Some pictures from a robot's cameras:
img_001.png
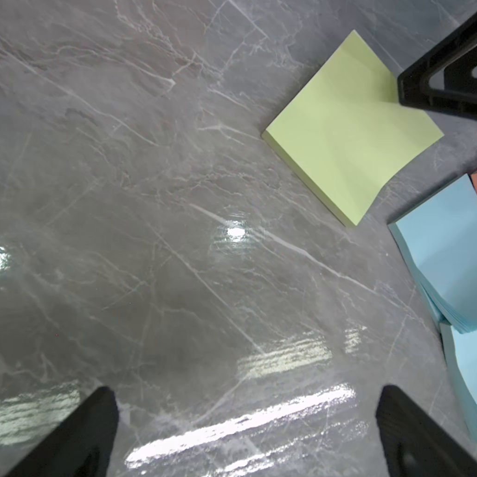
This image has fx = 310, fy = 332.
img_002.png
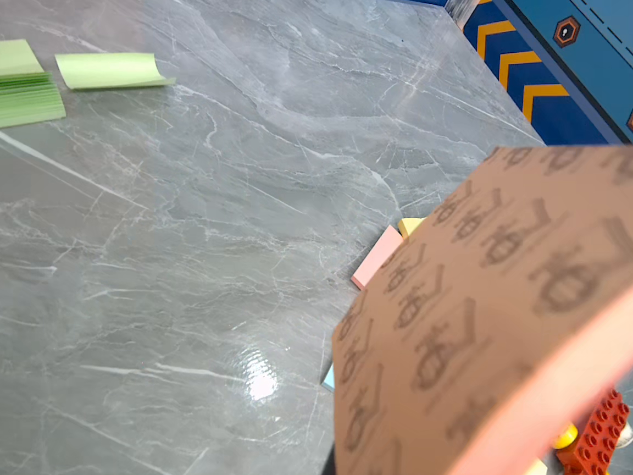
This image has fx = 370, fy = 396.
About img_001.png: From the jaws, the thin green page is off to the right as seen in the photo.
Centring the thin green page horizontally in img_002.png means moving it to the right.
